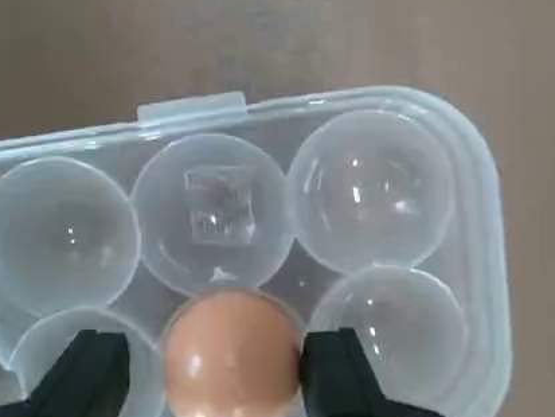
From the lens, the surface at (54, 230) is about 164 mm away.
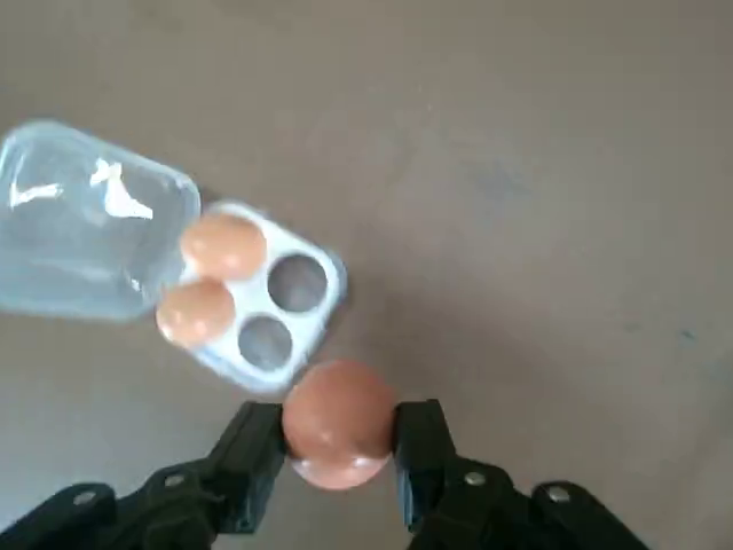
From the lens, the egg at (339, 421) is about 123 mm away.
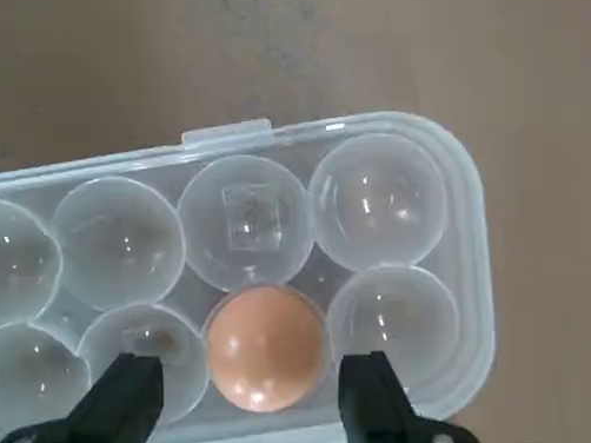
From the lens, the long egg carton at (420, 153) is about 157 mm away.
